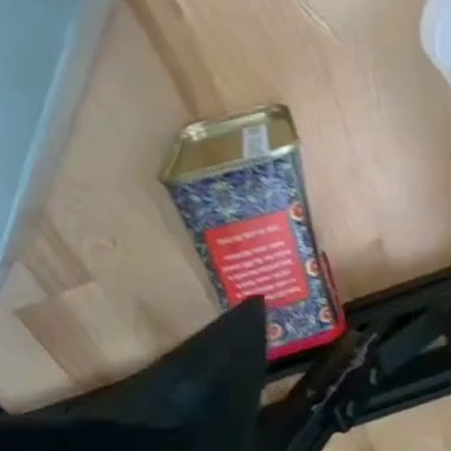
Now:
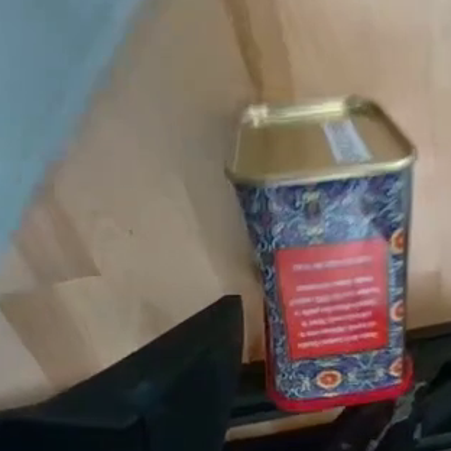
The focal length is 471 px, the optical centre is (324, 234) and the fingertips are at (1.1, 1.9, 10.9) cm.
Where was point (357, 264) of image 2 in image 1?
[268, 233]
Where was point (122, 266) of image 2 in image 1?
[111, 272]
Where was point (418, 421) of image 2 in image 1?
[372, 367]
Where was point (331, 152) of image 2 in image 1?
[242, 150]
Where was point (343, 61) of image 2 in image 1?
[258, 79]
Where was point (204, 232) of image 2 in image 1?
[172, 234]
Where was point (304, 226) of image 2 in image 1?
[220, 209]
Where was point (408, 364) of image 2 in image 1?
[338, 312]
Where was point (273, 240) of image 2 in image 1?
[200, 223]
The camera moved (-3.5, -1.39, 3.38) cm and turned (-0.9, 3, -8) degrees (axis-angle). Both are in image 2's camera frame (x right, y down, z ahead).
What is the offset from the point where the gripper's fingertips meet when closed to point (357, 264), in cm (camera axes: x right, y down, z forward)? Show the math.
Same point in image 1: (268, 233)
Lens distortion: small
Corrected for the turn = (268, 233) rotated by (0.9, -3, 8) degrees = (244, 216)
Shift in x = 244 − 357 = -113 px
Pixels from centre = 244 − 324 = -80 px
Depth = (focal length × move right − pixels from centre × move ahead) / shift = (471 × (-3.5) − (-80) × 3.38) / (-113) = (-1648.5 − (-270.4)) / (-113) = -1378.1 / (-113) = 12.2 cm
Right of the camera = (x − centre x) × depth / focal length = (357 − 324) × 12.2 / 471 = 0.9 cm
Down from the camera = (y − centre y) × depth / focal length = (264 − 234) × 12.2 / 471 = 0.8 cm
Offset = (right, down, depth) − fingertips = (0.9, 0.8, 12.2) − (1.1, 1.9, 10.9) = (-0.2, -1.1, 1.3) cm
Between the fingers? no
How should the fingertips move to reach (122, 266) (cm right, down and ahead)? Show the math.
Same point in image 1: (111, 272)
Lens distortion: small
Corrected for the turn = (111, 272) rotated by (0.9, -3, 8) degrees = (78, 233)
Shift in x = 78 − 122 = -44 px
Pixels from centre = 78 − 324 = -246 px
Depth = (focal length × move right − pixels from centre × move ahead) / shift = (471 × (-3.5) − (-246) × 3.38) / (-44) = (-1648.5 − (-831.48)) / (-44) = -817.02 / (-44) = 18.6 cm
Right of the camera = (x − centre x) × depth / focal length = (122 − 324) × 18.6 / 471 = -8.0 cm
Down from the camera = (y − centre y) × depth / focal length = (266 − 234) × 18.6 / 471 = 1.3 cm
Offset = (right, down, depth) − fingertips = (-8.0, 1.3, 18.6) − (1.1, 1.9, 10.9) = (-9.1, -0.6, 7.7) cm
Between the fingers? no
